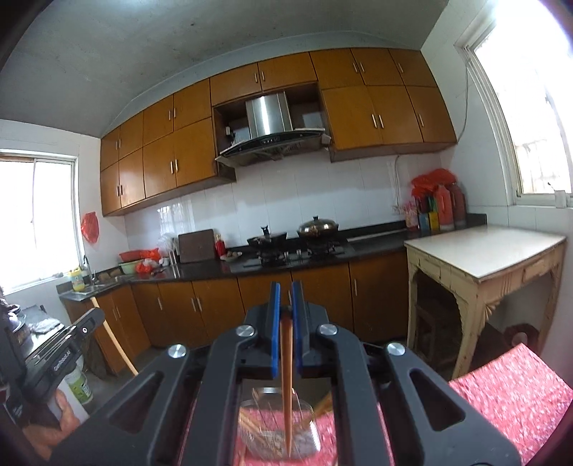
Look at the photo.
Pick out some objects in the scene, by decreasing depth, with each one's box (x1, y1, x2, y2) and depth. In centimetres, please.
1. red plastic bag: [141, 248, 161, 262]; 199.9 cm
2. brown cutting board: [178, 229, 216, 263]; 197.2 cm
3. red bottle: [215, 234, 227, 257]; 191.6 cm
4. green plastic bowl: [119, 260, 143, 275]; 185.5 cm
5. red plastic bag: [136, 262, 153, 274]; 184.1 cm
6. red plastic bag: [411, 168, 457, 198]; 154.1 cm
7. gas stove: [236, 240, 354, 270]; 153.8 cm
8. wok with lid: [297, 216, 339, 239]; 150.7 cm
9. stainless steel range hood: [215, 91, 331, 168]; 140.5 cm
10. red bottle: [448, 183, 466, 228]; 133.1 cm
11. red bottle: [435, 185, 454, 232]; 132.8 cm
12. wooden stool: [414, 299, 462, 370]; 85.9 cm

